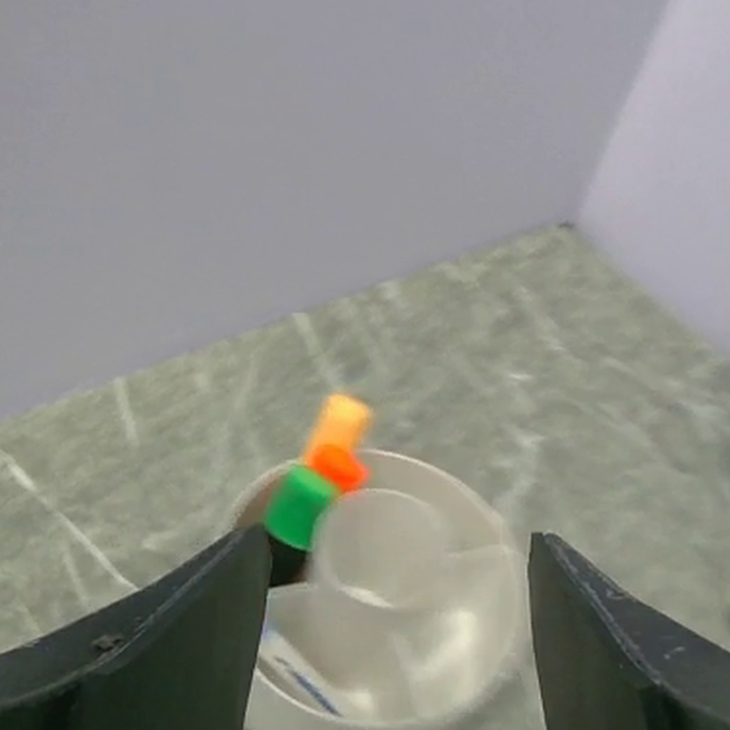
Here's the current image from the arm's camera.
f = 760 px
Distance from the claw tips to the orange-capped marker at [335, 462] is estimated at 213 mm.
